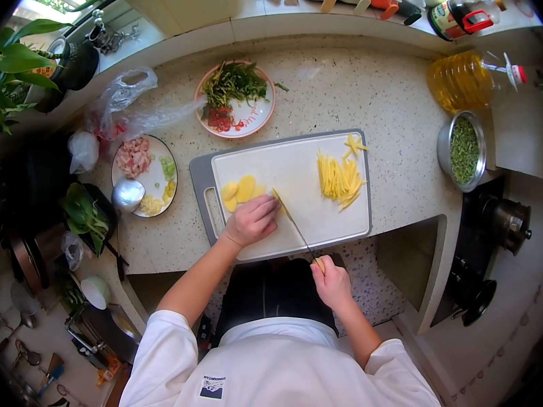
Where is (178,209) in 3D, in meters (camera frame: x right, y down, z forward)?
(-0.241, 0.015, 0.505)

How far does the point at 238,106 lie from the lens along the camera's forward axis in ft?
1.440

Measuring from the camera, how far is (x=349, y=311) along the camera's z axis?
386 millimetres

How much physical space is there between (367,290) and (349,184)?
4.858ft

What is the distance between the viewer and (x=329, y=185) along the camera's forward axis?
481mm

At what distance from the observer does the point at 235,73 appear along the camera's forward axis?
401 mm

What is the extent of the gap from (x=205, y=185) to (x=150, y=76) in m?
0.279

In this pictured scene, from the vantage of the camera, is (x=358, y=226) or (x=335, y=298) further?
(x=358, y=226)

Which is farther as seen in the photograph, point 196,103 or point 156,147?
point 156,147

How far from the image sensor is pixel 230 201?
1.605 feet

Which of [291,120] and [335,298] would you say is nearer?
[335,298]

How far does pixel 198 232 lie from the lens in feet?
1.700

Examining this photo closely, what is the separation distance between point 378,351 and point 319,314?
0.247 metres

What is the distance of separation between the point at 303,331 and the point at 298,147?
0.476 m

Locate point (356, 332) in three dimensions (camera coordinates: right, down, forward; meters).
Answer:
(0.187, 0.285, 0.368)

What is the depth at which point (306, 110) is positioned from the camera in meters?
0.456

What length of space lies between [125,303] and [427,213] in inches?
43.43

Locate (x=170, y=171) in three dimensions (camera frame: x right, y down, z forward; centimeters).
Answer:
(-24.3, -7.5, 45.9)

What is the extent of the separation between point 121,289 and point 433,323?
1.438 meters

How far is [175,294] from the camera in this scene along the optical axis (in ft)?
1.130

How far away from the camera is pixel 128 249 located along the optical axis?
529 millimetres

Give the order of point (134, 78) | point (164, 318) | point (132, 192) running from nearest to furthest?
point (164, 318) → point (134, 78) → point (132, 192)

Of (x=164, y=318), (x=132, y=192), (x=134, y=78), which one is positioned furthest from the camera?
(x=132, y=192)
